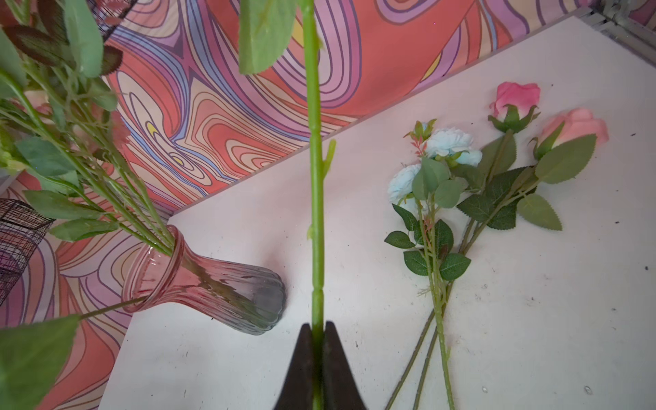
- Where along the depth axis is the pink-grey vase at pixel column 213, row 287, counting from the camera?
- 311 millimetres
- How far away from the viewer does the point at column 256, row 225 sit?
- 551 millimetres
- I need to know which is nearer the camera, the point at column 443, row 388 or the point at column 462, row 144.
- the point at column 443, row 388
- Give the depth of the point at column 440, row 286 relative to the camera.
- 284 millimetres
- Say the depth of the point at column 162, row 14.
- 412 millimetres
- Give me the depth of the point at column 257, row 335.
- 384 millimetres
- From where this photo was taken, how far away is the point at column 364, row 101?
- 523 millimetres
